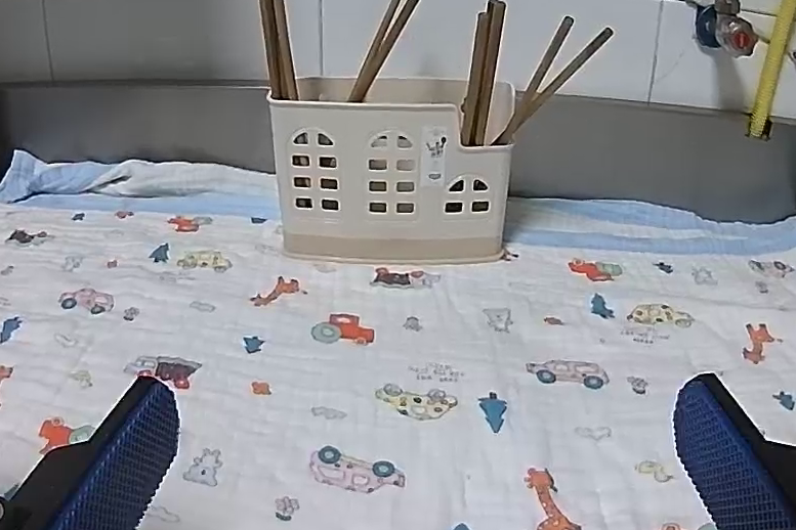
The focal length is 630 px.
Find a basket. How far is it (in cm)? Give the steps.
Pixel: (374, 178)
Opposite edges: (276, 170), (508, 170)
Span in pixels = 508 − 276 = 232 px
Physical span ≈ 18.9 cm
Depth = focal length × physical span ÷ span in pixels = 630 × 18.9 ÷ 232 = 51.3 cm
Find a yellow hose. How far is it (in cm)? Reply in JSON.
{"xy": [779, 53], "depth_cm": 55.4}
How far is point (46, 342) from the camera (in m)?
0.411
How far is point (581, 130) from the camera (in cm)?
60.3
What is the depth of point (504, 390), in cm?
40.1
